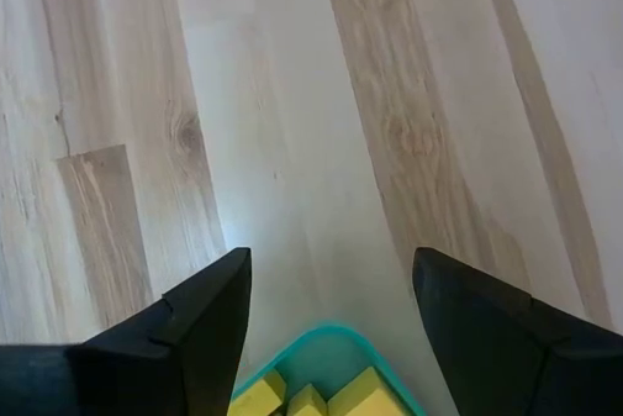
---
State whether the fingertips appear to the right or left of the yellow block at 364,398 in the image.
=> left
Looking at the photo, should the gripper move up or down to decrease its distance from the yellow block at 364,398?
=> down
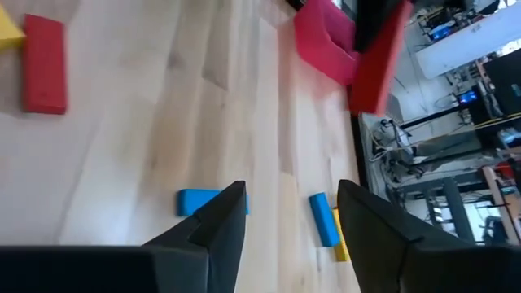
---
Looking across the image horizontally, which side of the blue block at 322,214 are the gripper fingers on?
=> left
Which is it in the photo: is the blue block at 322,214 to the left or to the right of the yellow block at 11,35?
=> right
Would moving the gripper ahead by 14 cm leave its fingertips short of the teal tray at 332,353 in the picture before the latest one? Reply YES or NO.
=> NO
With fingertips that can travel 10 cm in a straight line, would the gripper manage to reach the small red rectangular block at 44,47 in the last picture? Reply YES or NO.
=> NO
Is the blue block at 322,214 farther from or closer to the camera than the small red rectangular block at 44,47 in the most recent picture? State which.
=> farther
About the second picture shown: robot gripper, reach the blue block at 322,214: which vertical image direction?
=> down
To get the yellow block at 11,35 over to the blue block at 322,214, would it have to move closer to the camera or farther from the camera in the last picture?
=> farther
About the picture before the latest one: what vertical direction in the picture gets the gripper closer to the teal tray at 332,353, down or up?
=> down
